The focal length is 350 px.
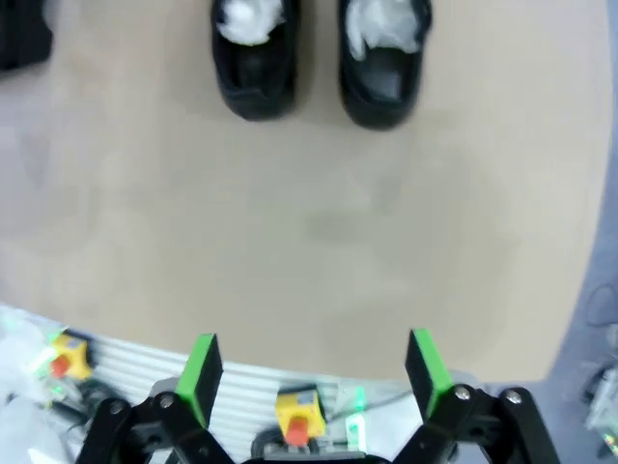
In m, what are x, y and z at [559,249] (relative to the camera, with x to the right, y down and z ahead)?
(0.315, 0.013, 0.361)

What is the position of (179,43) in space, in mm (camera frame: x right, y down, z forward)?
(-141, -214, 327)

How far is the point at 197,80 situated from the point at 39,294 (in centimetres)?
40.8

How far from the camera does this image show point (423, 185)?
0.355m

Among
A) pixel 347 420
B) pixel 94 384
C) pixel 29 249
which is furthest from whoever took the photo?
pixel 94 384

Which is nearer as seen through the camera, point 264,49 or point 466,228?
point 264,49

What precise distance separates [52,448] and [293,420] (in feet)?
2.827

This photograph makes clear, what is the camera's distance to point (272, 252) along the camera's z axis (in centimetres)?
38.7

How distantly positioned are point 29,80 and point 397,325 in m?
0.595

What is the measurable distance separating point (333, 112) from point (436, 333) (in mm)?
284

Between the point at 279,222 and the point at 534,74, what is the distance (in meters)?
0.340

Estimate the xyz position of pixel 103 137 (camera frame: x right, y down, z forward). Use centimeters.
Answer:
(-24.5, -12.2, 36.1)

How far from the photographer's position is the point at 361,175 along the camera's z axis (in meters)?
0.357

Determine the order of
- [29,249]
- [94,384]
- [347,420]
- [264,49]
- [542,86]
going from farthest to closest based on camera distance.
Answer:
[94,384]
[347,420]
[29,249]
[542,86]
[264,49]

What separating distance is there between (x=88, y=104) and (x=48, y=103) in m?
0.076

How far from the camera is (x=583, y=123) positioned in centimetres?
31.6

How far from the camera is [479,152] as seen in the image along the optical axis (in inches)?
13.38

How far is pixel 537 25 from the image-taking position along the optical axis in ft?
0.953

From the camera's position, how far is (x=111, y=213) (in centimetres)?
38.7

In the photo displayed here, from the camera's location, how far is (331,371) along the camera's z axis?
426mm

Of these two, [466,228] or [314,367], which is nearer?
[466,228]

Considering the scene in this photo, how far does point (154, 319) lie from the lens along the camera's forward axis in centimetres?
42.4
